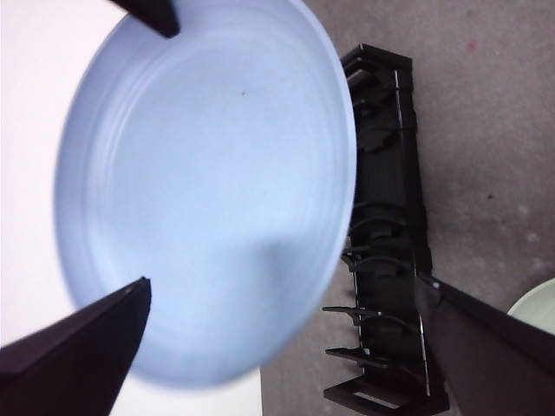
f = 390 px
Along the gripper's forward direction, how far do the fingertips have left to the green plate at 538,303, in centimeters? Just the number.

16.4

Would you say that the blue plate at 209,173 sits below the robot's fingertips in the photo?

no

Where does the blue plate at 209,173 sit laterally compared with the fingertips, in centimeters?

left: 4.3

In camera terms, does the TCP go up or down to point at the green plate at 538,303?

down

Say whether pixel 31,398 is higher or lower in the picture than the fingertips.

lower

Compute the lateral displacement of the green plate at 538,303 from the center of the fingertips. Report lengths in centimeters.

right: 21.0

